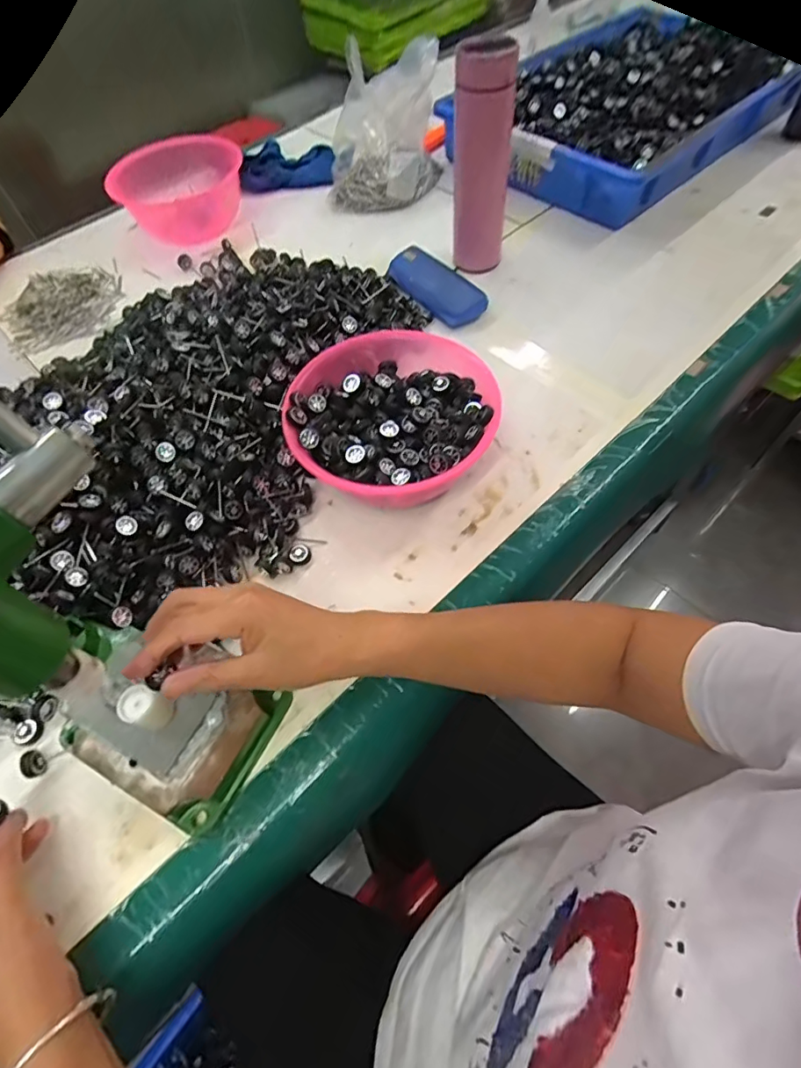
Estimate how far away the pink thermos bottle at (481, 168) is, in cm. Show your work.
Edge pixels: (489, 33), (478, 273)
Actual size ≈ 28.3 cm
Size in pixels = sqrt((489 - 478)^2 + (273 - 33)^2) = 240 px
Focal length ≈ 500 px
Depth = focal length * actual size / size in pixels = 500 * 28.3 / 240 = 59.0 cm
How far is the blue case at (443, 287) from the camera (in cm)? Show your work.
Edge pixels: (394, 256), (478, 319)
Actual size ≈ 13.3 cm
Size in pixels = sqrt((478 - 394)^2 + (319 - 256)^2) = 105 px
Depth = focal length * actual size / size in pixels = 500 * 13.3 / 105 = 63.3 cm
